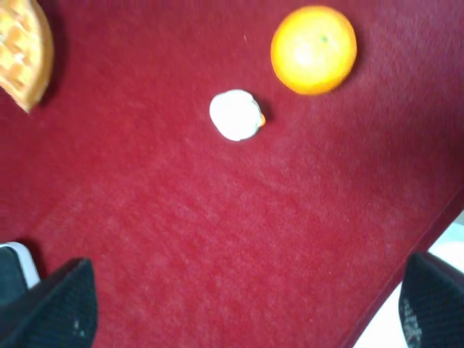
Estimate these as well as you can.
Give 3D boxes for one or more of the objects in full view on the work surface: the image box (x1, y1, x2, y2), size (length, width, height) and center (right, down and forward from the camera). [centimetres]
- orange fruit: [271, 6, 357, 94]; [7.1, 6.8, 7.1]; [7.0, -10.6, 40.4] cm
- small white toy: [210, 89, 265, 141]; [4.8, 4.2, 4.0]; [0.3, -5.5, 41.6] cm

